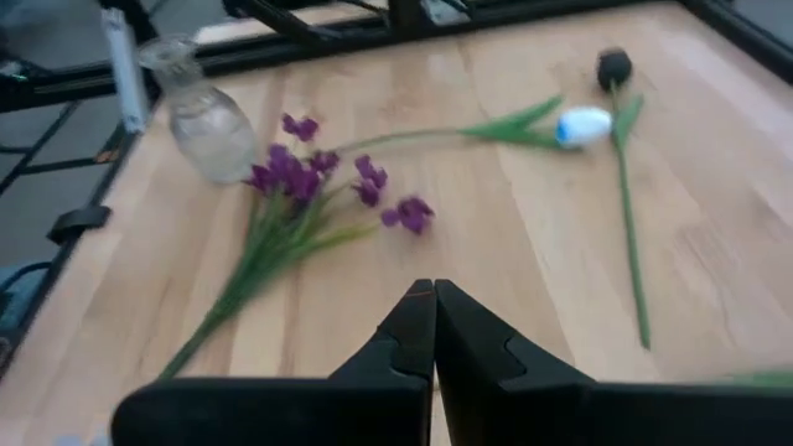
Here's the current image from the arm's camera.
- lateral gap from the gripper to the white bud at x=585, y=122: right 15.5 cm
- wrist image vertical delta from the gripper's centerline to the white bud at x=585, y=122: up 1.7 cm
- approach-axis distance from fingertips to the white bud at x=585, y=122: 26.8 cm
- fingertips → the purple flower at x=411, y=214: 21.8 cm
